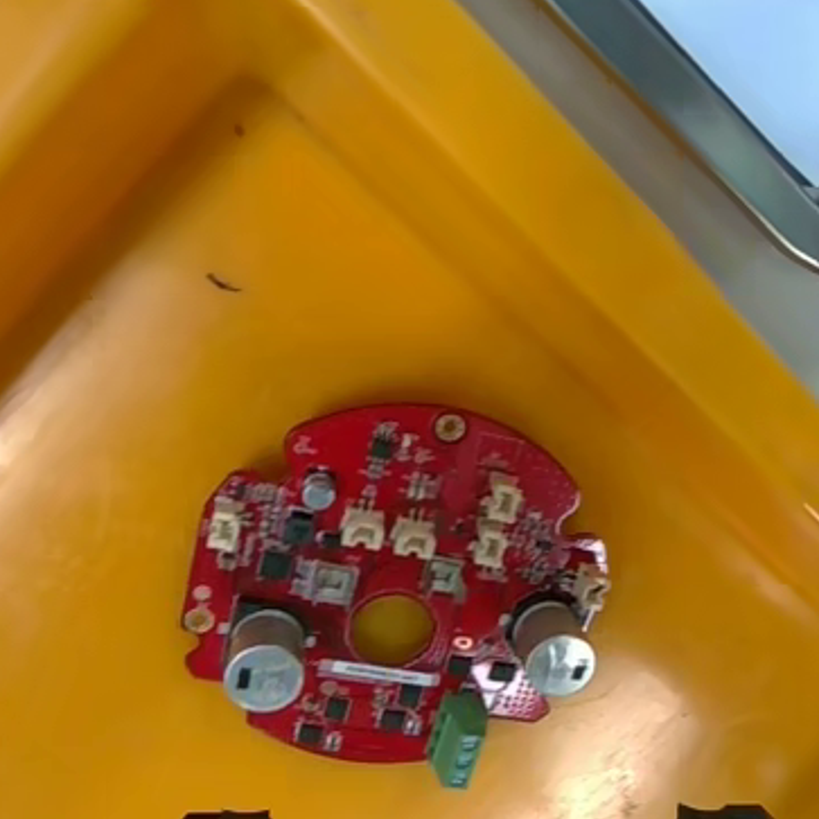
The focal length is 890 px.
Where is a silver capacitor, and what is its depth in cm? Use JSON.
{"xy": [265, 657], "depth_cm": 17.9}
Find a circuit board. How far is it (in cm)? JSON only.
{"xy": [470, 522], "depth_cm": 19.3}
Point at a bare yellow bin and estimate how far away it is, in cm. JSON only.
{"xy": [186, 66], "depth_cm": 15.0}
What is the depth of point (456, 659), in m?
0.20
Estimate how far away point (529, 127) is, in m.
0.13
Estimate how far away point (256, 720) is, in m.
0.20
